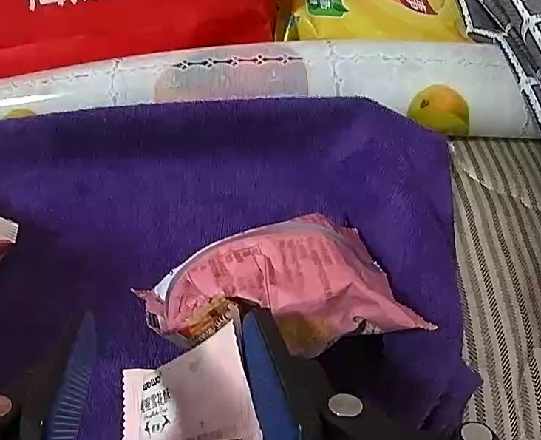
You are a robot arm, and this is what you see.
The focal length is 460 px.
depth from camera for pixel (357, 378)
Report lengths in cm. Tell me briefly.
Somewhere near 15.8 cm.

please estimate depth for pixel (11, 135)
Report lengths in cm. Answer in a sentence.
Its depth is about 23.5 cm.

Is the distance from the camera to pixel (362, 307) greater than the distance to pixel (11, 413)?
yes

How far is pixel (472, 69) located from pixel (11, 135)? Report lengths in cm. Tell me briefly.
27.8 cm

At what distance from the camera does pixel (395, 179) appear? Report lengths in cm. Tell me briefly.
Close to 19.7 cm.

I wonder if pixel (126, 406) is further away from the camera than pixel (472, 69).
no

